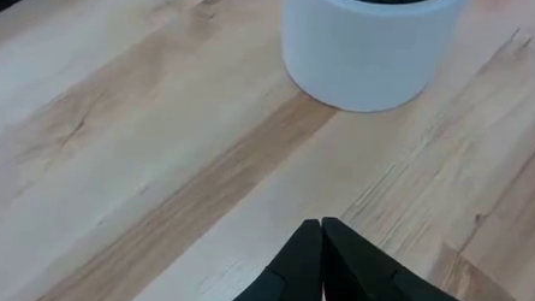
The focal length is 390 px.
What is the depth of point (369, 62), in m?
0.195
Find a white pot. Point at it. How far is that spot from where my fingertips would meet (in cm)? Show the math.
Where the fingertips would meet: at (320, 236), depth: about 11.0 cm
White pot: at (364, 47), depth: about 18.7 cm
Ahead = object depth - fingertip depth = 18.7 - 11.0 = 7.7 cm
Right of the fingertips: about 2.9 cm
Down from the fingertips: about -7.7 cm
Total distance = sqrt(ahead^2 + right^2 + down^2) = sqrt(7.7^2 + 2.9^2 + (-7.7)^2) = 11.3 cm
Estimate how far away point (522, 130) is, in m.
0.225
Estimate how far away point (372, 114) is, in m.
0.230
